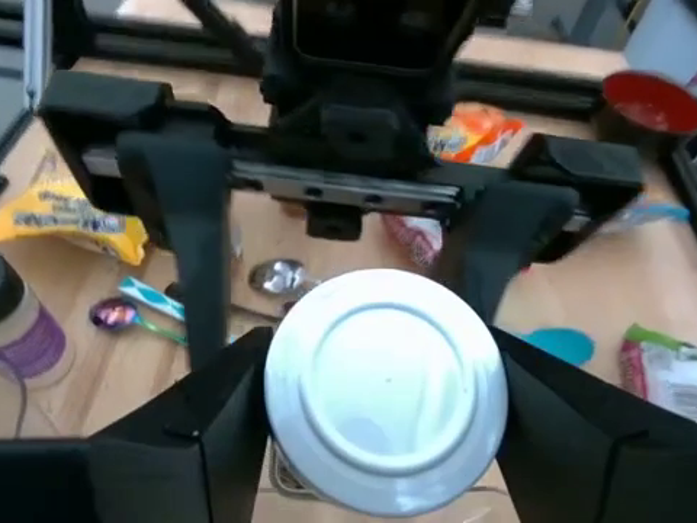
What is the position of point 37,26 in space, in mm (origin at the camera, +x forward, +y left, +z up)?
(497, 345, 259)

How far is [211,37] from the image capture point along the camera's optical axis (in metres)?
0.589

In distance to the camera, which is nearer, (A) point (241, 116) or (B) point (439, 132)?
(B) point (439, 132)

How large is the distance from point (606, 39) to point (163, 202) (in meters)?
2.944

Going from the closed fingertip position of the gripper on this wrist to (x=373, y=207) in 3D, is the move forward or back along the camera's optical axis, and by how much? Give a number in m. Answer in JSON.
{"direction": "forward", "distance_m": 0.053}

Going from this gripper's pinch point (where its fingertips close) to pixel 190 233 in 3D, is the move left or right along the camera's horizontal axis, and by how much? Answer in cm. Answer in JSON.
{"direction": "left", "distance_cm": 5.0}

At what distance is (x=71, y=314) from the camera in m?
0.371

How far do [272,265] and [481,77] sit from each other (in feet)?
1.292

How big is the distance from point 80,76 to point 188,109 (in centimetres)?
3.2

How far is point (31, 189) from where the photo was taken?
38.3cm

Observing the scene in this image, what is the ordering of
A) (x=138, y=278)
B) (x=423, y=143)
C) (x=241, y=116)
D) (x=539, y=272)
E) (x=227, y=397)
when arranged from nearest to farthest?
(x=227, y=397)
(x=423, y=143)
(x=138, y=278)
(x=539, y=272)
(x=241, y=116)

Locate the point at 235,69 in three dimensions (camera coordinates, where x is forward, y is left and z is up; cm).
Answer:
(58.0, 14.2, 24.1)

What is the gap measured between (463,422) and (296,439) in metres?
0.030

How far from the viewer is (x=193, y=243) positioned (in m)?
0.131

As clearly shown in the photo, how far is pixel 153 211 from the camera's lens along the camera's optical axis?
14.7 cm

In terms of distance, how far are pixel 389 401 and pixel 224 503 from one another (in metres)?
0.033

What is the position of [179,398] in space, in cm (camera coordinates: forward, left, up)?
(6.8, 2.5, -2.0)

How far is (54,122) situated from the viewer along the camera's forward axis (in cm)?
13.1

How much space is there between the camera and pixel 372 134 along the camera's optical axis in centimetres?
14.4

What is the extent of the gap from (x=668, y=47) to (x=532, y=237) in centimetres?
218.3

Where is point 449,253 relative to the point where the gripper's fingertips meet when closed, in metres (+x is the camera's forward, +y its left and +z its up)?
(0.046, -0.028, 0.021)

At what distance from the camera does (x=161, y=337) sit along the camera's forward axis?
370 millimetres

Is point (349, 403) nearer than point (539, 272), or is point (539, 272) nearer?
point (349, 403)

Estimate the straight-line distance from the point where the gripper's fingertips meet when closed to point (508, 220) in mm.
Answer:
61

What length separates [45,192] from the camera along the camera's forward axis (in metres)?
0.381

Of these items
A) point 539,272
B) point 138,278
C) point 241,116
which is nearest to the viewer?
point 138,278

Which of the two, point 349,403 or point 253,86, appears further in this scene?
point 253,86
